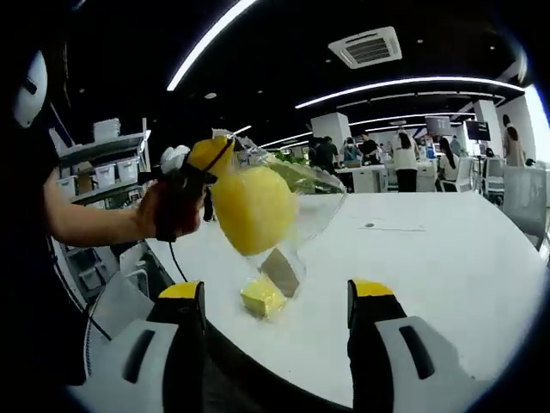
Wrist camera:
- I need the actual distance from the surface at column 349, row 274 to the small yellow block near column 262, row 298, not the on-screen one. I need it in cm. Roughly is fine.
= 21
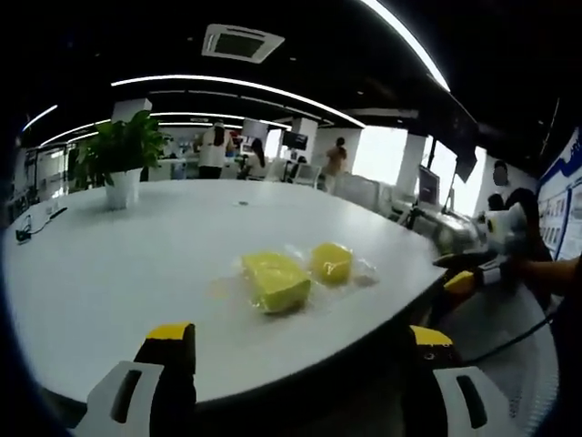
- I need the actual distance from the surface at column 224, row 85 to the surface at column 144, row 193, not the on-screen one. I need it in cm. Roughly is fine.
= 449
